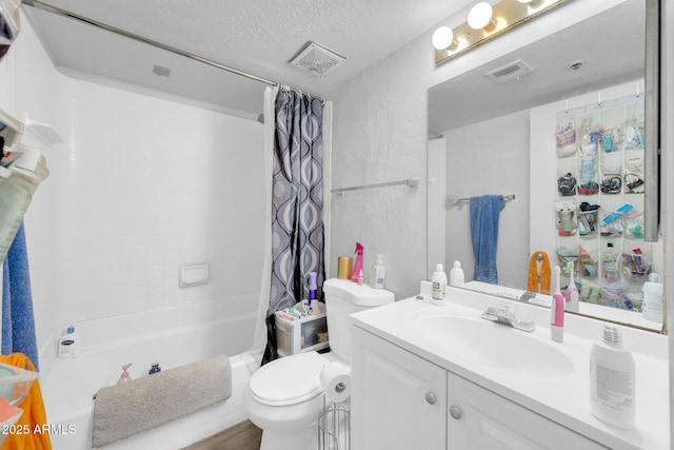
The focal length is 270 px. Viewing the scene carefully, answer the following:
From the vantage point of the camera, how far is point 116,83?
1947mm

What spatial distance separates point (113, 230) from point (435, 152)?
222cm

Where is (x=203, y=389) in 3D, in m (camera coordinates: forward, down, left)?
(1.39, 0.83, 0.68)

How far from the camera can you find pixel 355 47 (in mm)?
1566

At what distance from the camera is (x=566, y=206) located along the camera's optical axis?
0.99 m

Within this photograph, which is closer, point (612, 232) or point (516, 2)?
point (612, 232)

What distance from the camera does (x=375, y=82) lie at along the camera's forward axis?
5.63 ft

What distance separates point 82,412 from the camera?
1.17m

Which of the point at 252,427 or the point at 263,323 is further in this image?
the point at 263,323

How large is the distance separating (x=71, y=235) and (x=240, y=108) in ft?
5.10

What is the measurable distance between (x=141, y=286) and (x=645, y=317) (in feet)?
8.84

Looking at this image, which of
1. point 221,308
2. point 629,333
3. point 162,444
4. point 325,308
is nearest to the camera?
point 629,333

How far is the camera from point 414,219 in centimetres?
149

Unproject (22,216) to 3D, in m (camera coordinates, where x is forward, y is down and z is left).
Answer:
(0.67, -0.02, 0.77)

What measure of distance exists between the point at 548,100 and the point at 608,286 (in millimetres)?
689

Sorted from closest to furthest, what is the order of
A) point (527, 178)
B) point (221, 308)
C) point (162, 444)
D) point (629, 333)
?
point (629, 333), point (527, 178), point (162, 444), point (221, 308)

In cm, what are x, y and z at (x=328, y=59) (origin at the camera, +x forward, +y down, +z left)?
(166, -100, 5)

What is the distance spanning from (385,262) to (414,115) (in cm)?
84

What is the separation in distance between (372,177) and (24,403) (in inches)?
64.0

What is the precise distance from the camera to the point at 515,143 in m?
1.12

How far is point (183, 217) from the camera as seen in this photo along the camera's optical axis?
2.23 metres

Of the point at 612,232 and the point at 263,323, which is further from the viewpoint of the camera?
the point at 263,323

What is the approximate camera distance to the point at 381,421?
94cm
